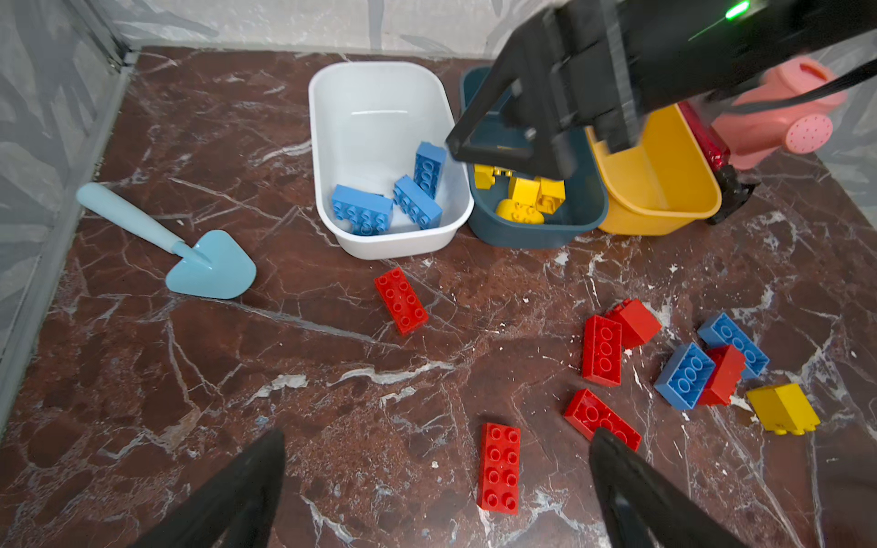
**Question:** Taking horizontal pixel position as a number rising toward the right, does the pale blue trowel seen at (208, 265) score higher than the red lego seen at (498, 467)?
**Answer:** no

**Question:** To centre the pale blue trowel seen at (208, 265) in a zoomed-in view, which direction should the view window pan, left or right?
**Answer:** left

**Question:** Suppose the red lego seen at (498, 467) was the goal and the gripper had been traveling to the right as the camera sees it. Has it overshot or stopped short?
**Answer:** stopped short

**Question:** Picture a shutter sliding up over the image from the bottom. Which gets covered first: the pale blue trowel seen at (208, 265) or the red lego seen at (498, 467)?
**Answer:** the red lego

